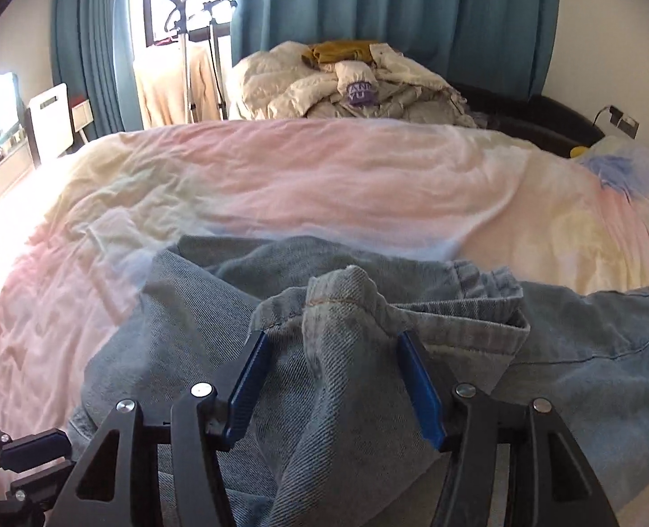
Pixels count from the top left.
quick check: point 528,289 or point 328,99 closer to cam? Answer: Point 528,289.
What is the depth value of point 391,391? Roughly is fine. Answer: 104 mm.
In this image, which is closer: point 329,57 or point 241,461? Answer: Point 241,461.
So how far away from us is point 232,295 in this picture? Roughly is fine. Answer: 161 mm.
Find the depth of point 543,206. Roughly is fine. Answer: 314 mm.
